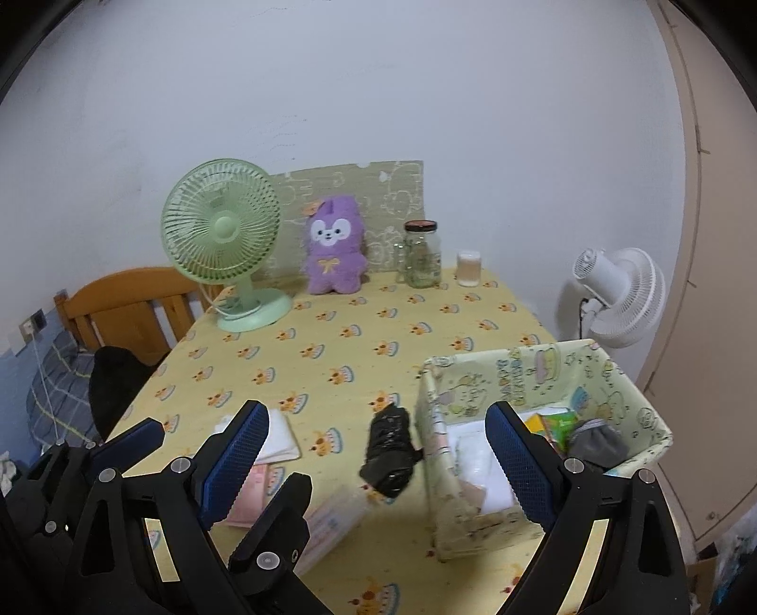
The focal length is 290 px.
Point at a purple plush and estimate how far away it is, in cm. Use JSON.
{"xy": [334, 245], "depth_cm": 60.2}
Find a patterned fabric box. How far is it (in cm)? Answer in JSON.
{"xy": [611, 374], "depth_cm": 21.4}
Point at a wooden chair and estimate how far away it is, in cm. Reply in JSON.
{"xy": [128, 302], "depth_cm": 71.1}
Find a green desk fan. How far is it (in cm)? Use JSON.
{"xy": [222, 241], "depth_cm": 40.5}
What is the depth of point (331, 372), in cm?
40.7
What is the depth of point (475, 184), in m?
0.628
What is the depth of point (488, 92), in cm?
50.3
